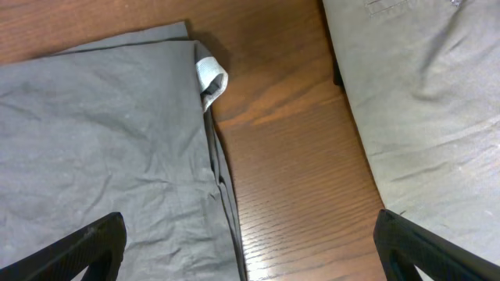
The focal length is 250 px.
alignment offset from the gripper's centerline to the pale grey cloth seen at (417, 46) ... 6.0 inches to the right, 2.1 inches up.
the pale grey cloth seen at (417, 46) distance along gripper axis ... 6.7 inches.
